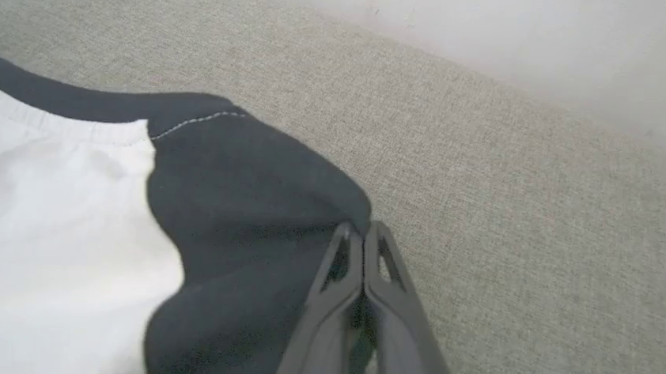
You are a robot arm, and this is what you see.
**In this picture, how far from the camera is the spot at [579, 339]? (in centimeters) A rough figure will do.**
Depth: 15 centimeters.

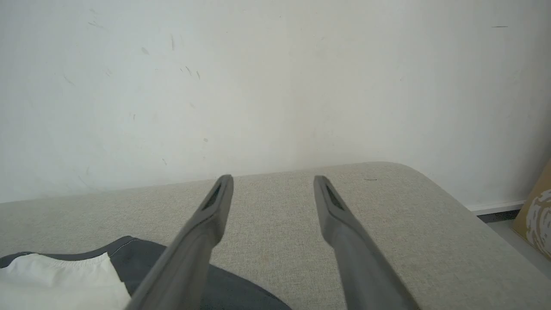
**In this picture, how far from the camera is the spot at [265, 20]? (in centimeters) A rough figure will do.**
Depth: 41 centimeters.

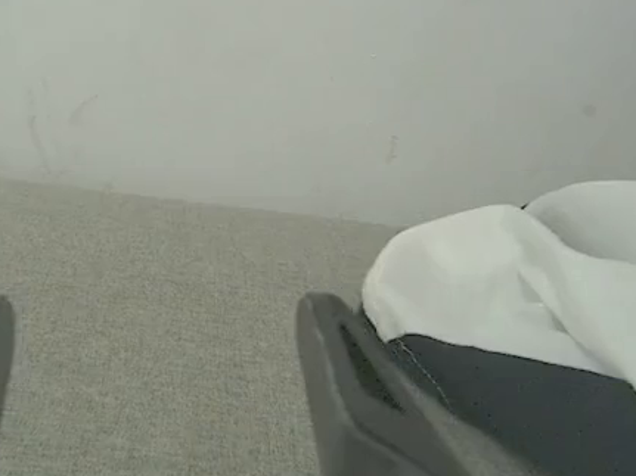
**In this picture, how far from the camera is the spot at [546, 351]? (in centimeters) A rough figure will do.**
Depth: 25 centimeters.

